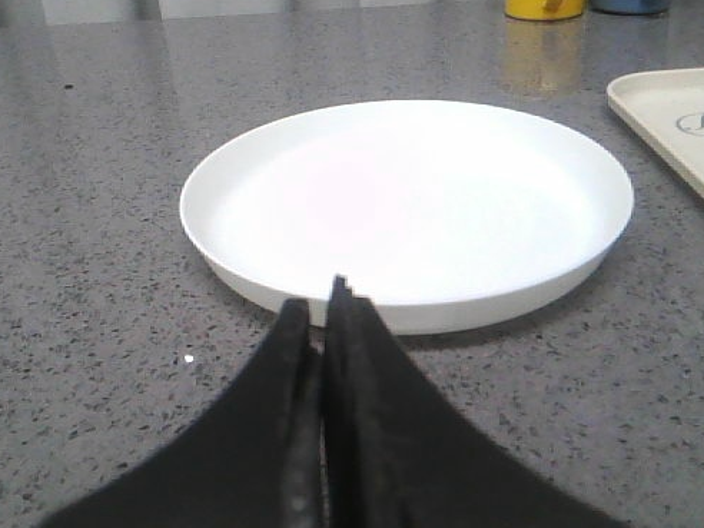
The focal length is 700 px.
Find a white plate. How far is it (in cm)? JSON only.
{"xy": [408, 205], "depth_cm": 31.5}
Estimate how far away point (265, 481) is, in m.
0.065
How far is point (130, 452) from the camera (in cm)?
19.6
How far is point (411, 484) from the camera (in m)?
0.065
